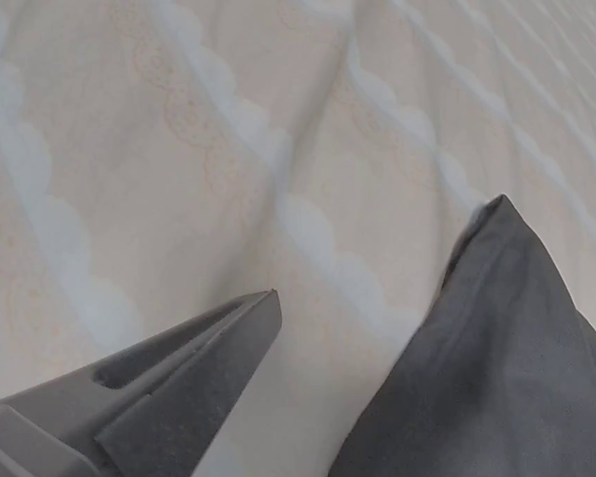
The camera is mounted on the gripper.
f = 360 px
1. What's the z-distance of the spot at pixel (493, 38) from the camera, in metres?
Approximately 0.220 m.
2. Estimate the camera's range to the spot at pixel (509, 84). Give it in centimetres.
Approximately 20.8 cm.
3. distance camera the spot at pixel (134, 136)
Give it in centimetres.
Approximately 12.5 cm.
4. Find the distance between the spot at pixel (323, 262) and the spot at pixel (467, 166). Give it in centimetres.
Approximately 9.5 cm.
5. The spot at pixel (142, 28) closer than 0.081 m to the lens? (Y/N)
N.
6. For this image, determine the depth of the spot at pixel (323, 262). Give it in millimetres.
Approximately 135 mm.
